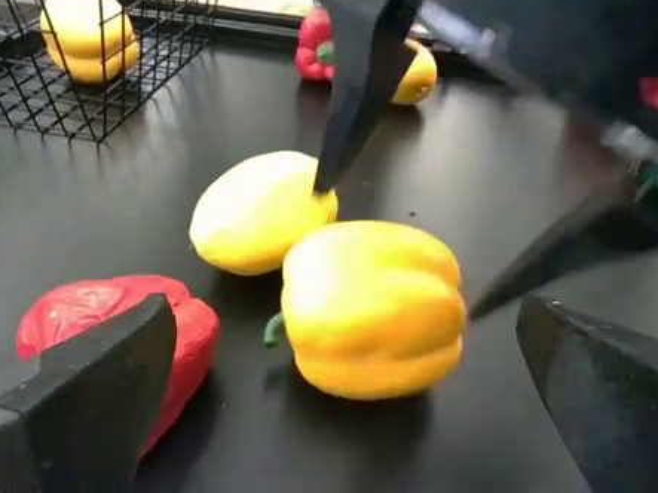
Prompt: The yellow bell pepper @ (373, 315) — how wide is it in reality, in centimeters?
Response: roughly 7.4 cm

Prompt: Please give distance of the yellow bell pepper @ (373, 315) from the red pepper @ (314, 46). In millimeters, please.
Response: roughly 345 mm

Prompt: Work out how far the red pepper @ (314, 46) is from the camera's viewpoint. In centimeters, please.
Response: roughly 45.7 cm

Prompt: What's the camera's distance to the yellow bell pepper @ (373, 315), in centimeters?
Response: roughly 18.3 cm

